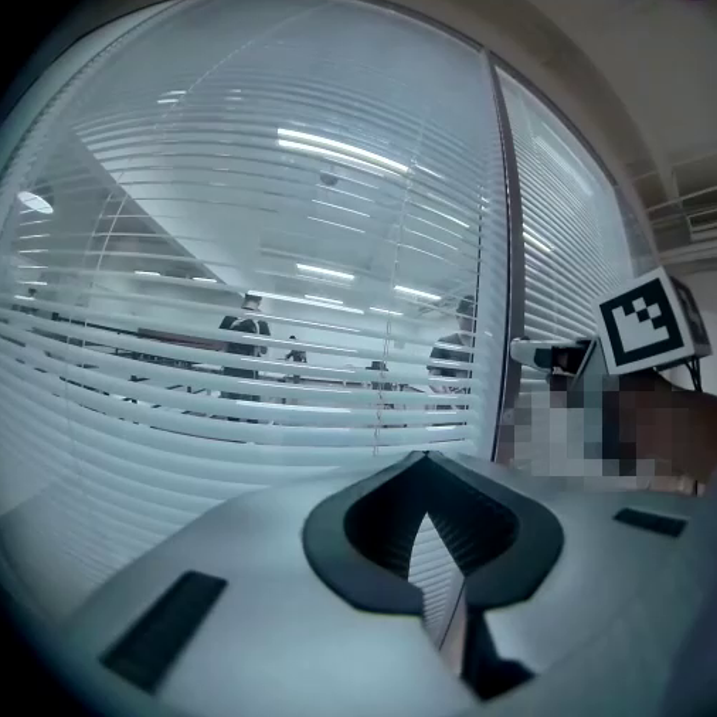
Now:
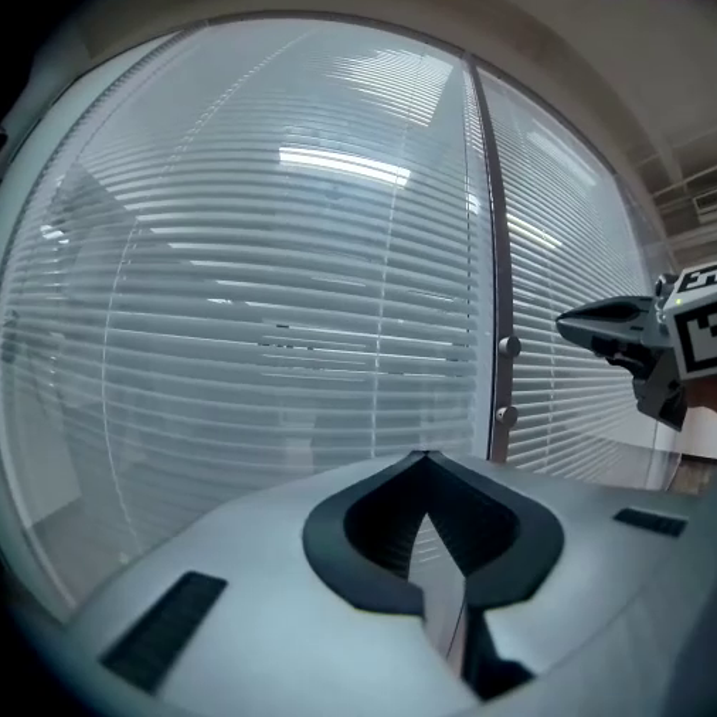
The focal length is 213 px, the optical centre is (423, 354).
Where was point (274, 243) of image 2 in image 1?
[271, 224]
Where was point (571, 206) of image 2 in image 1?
[570, 214]
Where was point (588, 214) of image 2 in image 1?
[585, 223]
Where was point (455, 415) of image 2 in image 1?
[457, 417]
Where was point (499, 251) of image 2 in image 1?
[505, 252]
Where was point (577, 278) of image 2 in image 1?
[574, 285]
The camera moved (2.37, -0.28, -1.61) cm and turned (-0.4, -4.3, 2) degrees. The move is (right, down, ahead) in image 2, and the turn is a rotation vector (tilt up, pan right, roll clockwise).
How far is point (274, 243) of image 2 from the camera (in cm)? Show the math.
Match in image 1: (271, 224)
Lens distortion: too large to triangulate
Depth ≈ 20.6 cm
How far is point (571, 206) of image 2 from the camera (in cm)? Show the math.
Match in image 1: (570, 214)
Lens distortion: too large to triangulate
Depth ≈ 44.9 cm
